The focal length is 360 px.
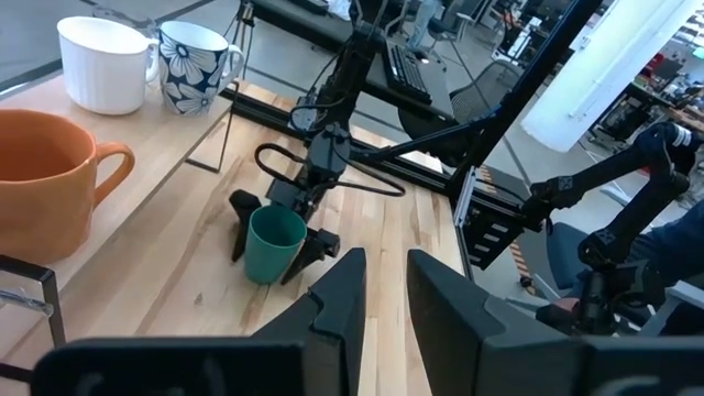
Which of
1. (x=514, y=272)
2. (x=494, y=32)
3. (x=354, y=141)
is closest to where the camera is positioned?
(x=354, y=141)

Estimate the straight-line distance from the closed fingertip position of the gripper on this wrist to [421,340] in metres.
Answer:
0.027

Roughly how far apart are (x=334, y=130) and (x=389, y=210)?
32.9cm

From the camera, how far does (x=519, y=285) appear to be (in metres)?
2.067

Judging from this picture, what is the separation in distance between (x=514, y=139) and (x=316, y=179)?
4.092 meters

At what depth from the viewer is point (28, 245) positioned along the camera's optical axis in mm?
259

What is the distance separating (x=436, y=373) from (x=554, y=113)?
4726 mm

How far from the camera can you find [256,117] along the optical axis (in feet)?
2.732

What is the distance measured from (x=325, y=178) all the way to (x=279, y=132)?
381 mm

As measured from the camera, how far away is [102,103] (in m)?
0.425

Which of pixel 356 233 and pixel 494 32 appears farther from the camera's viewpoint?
pixel 494 32

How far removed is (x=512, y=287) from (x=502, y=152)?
1973mm

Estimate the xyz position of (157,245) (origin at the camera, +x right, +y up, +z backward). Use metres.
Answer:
(-0.281, -0.063, -0.505)

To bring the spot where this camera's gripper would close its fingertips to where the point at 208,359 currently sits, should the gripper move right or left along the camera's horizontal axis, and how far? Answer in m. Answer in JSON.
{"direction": "left", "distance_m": 0.025}

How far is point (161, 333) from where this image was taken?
421mm

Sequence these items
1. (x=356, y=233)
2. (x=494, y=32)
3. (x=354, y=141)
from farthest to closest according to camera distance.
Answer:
(x=494, y=32), (x=354, y=141), (x=356, y=233)

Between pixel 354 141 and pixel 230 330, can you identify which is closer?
pixel 230 330

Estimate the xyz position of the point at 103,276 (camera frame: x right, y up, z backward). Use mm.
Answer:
(-315, -94, -443)

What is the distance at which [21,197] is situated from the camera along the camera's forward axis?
23.1 centimetres

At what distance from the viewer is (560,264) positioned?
5.424 feet

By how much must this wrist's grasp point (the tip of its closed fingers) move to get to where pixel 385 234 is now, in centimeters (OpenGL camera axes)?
(5.1, -4.7, -60.6)

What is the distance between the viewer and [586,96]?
3858 mm

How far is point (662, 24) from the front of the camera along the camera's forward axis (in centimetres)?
336.7

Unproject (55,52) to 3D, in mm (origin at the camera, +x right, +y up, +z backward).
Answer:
(-2137, 1069, -2519)

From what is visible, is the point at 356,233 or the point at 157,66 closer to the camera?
the point at 157,66

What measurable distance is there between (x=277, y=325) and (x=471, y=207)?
3.042 ft

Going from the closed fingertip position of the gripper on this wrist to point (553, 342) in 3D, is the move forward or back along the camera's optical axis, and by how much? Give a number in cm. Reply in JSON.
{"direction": "back", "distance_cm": 7.0}
